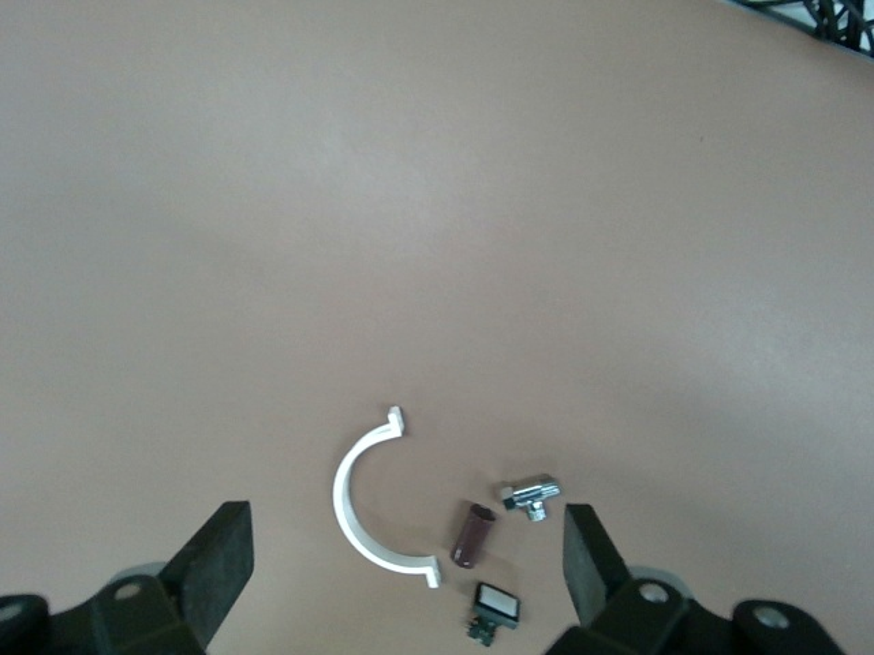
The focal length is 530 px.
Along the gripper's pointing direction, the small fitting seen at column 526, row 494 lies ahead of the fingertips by 37.2 cm.
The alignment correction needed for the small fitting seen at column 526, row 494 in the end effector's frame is 9.8 cm to the right and 13.8 cm down.
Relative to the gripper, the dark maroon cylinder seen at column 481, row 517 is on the right.
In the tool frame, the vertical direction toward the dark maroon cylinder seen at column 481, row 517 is down.
